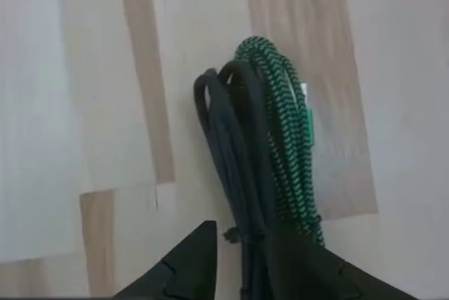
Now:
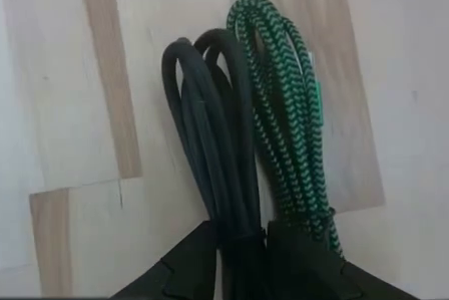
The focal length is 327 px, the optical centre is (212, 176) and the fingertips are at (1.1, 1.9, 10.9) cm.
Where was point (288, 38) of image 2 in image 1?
[285, 74]
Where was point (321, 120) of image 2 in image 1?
[311, 142]
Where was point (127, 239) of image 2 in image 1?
[160, 235]
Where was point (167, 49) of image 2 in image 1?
[198, 79]
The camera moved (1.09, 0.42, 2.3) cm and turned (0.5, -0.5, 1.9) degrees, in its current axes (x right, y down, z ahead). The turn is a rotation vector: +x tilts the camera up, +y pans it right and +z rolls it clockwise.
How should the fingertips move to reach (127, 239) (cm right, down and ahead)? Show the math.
Match in image 1: (160, 235)
Lens distortion: small
Without the rotation = (160, 235) rotated by (-0.5, 0.5, -1.9) degrees = (165, 240)
Shift in x = 165 - 127 = 38 px
Pixels from centre = 165 - 212 = -47 px
Depth = (focal length * move right - pixels from centre * move ahead) / shift = (327 * 1.09 - (-47) * 2.3) / 38 = (356.43 - (-108.1)) / 38 = 464.53 / 38 = 12.2 cm
Right of the camera = (x - centre x) * depth / focal length = (127 - 212) * 12.2 / 327 = -3.2 cm
Down from the camera = (y - centre y) * depth / focal length = (239 - 176) * 12.2 / 327 = 2.4 cm
Offset = (right, down, depth) - fingertips = (-3.2, 2.4, 12.2) - (1.1, 1.9, 10.9) = (-4.3, 0.5, 1.3) cm
If I closed now, would that point be between the fingertips? maybe
